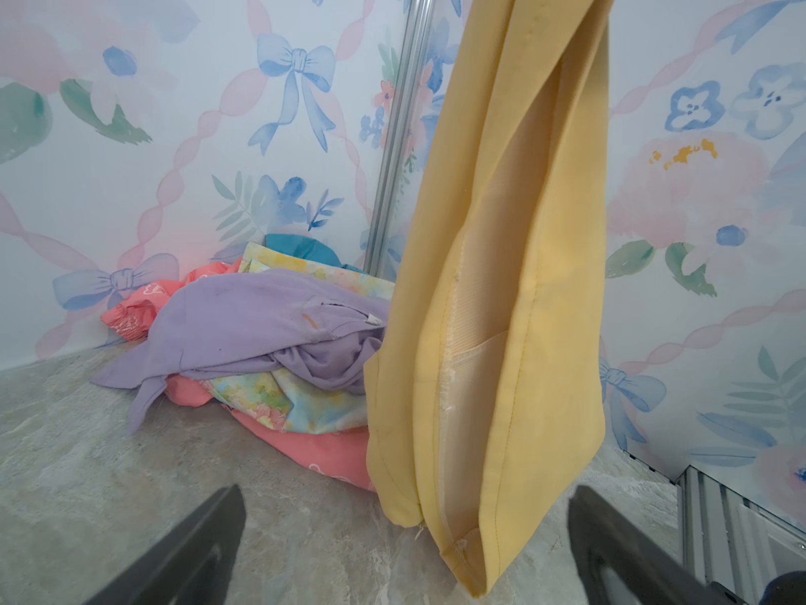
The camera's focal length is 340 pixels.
What forward advance puts the fingertips level with the lilac cloth at pixel x=239, y=322? No need to be exact.
26 cm
In which direction and by how much should the end effector translate sideways to align with the lilac cloth at pixel x=239, y=322? No need to be exact.
18 cm to the left
